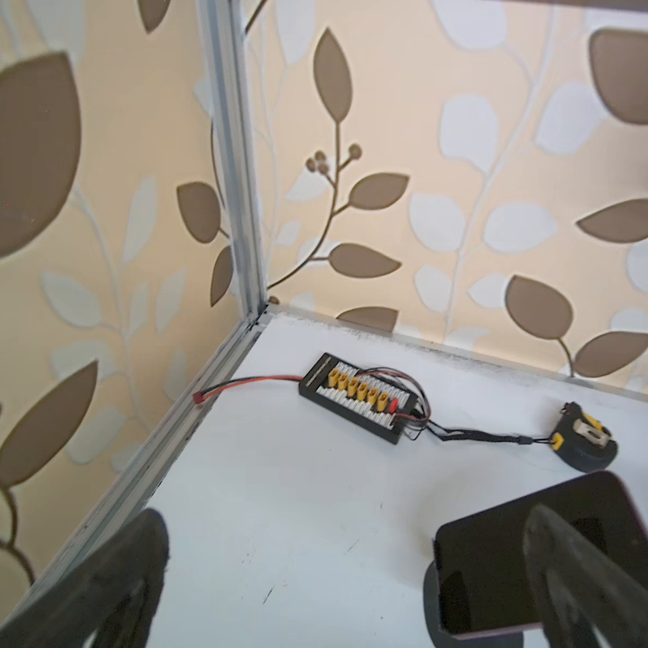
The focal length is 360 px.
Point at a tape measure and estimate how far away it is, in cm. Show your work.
Pixel: (584, 444)
Endpoints: (564, 461), (598, 421)
Apparent size = √((598 − 564)² + (461 − 421)²) = 52 px
Actual size ≈ 6.1 cm
Depth = focal length × actual size / apparent size = 360 × 6.1 / 52 = 42.2 cm
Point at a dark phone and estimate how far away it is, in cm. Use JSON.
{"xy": [480, 563], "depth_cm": 26.0}
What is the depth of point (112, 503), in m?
0.39
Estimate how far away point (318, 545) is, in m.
0.34
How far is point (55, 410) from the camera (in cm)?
32.2
